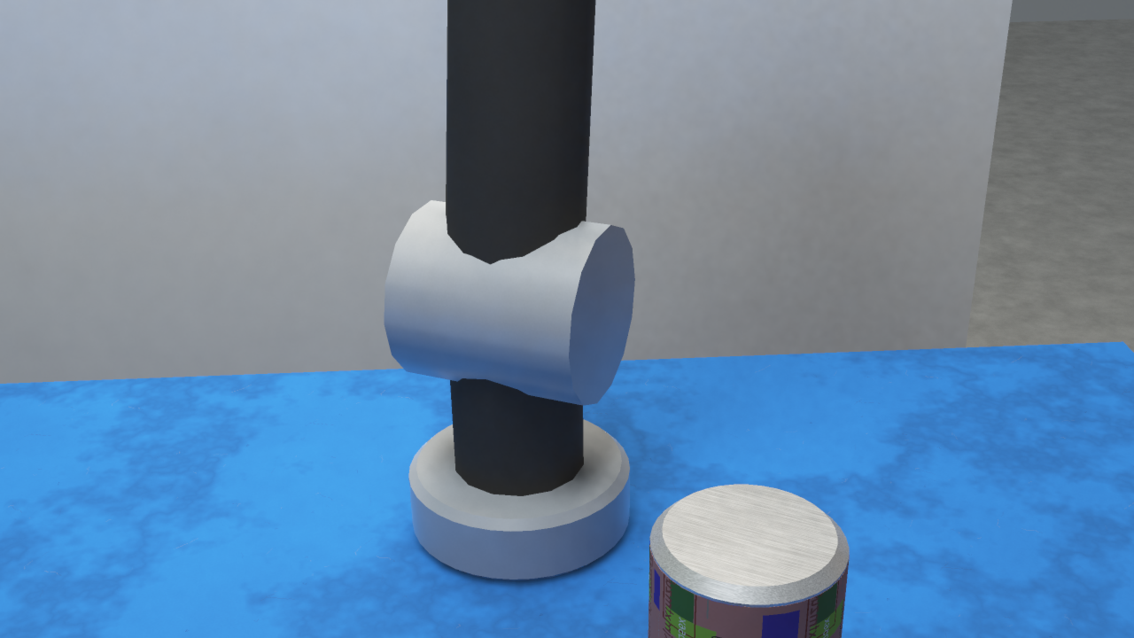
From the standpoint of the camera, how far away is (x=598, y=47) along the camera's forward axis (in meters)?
1.00

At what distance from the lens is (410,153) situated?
1034mm

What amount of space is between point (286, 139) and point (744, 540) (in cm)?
69.6

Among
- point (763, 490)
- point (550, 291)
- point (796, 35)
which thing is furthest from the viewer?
point (796, 35)

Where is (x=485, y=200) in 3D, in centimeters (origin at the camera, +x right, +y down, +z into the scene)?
(-3.5, -5.1, 55.3)

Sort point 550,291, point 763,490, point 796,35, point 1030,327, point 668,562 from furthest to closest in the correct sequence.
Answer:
point 1030,327 → point 796,35 → point 550,291 → point 763,490 → point 668,562

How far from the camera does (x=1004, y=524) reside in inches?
25.20

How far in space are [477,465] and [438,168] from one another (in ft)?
1.57

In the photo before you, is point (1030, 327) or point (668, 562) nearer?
point (668, 562)

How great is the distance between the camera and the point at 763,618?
0.40 metres

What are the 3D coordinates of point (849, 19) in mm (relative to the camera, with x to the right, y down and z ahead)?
(220, -233, 1005)

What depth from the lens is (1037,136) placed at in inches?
149.12

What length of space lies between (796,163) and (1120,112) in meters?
3.35

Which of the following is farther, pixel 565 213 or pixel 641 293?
pixel 641 293

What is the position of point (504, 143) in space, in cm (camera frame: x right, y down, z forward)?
(-2.6, -7.4, 54.3)

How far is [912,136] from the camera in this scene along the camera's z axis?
3.442 ft

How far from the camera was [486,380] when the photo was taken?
22.90 inches

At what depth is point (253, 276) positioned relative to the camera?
107.3cm

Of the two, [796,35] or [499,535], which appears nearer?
[499,535]

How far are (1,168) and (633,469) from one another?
620 mm

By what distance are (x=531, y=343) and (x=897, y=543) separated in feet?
0.70

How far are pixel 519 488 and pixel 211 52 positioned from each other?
1.776 ft

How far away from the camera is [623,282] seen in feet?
1.97
